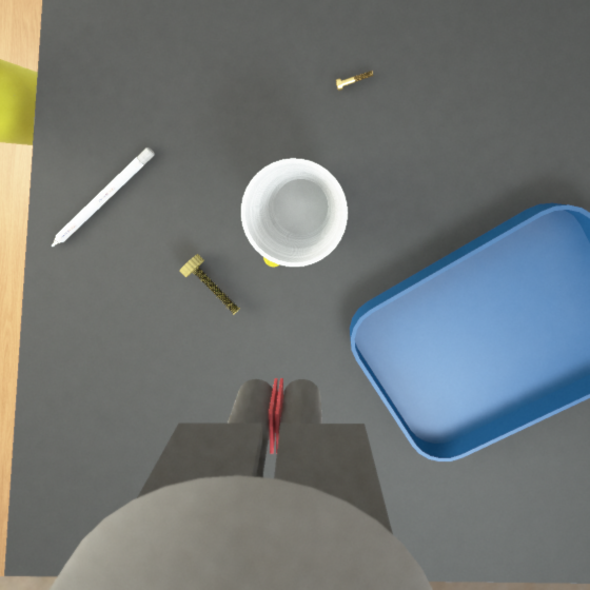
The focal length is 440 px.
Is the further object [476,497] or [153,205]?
[476,497]

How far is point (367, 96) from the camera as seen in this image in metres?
0.383

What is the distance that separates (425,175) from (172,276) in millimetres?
261

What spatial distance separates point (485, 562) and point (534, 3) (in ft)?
1.842

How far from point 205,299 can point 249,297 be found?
45 mm

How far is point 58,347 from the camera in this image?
0.472 metres

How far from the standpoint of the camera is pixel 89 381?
480 millimetres

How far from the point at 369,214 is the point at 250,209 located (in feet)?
0.403

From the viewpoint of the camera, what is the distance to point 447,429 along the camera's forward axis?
0.457 meters

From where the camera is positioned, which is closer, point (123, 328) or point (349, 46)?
point (349, 46)

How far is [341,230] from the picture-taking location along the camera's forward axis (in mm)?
333

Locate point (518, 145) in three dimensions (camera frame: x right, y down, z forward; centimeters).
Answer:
(19.6, -13.1, 38.3)

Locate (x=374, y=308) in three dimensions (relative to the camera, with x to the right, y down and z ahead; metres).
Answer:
(0.073, 0.012, 0.403)

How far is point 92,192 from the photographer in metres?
0.424

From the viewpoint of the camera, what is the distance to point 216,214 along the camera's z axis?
42.0 cm

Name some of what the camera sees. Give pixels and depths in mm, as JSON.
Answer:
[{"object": "tray", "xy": [485, 335], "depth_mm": 428}, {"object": "pen", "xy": [103, 196], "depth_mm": 416}, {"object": "bolt", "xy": [208, 281], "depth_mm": 424}, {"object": "cup", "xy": [294, 212], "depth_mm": 410}]

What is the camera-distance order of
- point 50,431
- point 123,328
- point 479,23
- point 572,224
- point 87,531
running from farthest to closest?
1. point 87,531
2. point 50,431
3. point 123,328
4. point 572,224
5. point 479,23

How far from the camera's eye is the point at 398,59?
37.3cm
